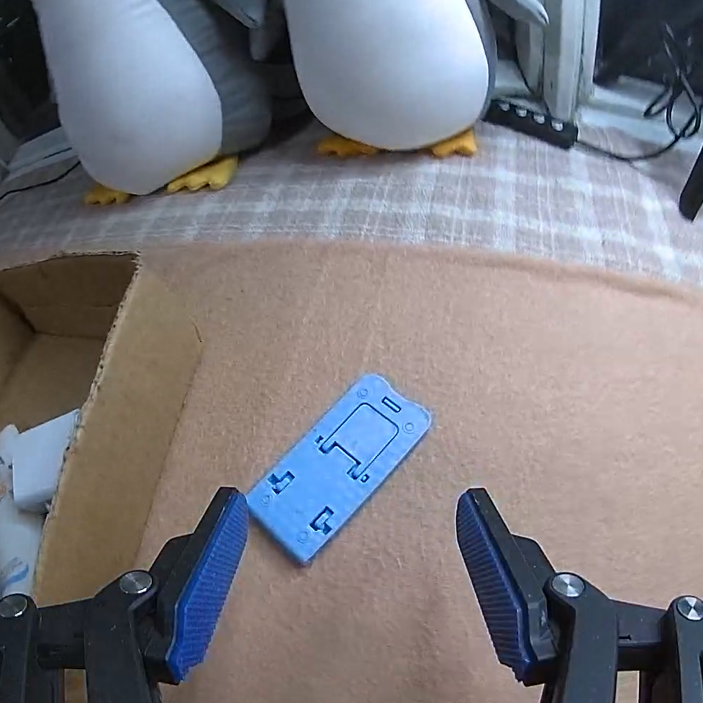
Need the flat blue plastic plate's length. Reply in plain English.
The length of the flat blue plastic plate is about 7.5 centimeters.

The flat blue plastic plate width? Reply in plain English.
The width of the flat blue plastic plate is 3.6 centimeters.

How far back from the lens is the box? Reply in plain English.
The camera is separated from the box by 15.7 centimeters.

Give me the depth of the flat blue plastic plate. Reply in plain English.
The camera is separated from the flat blue plastic plate by 16.9 centimeters.

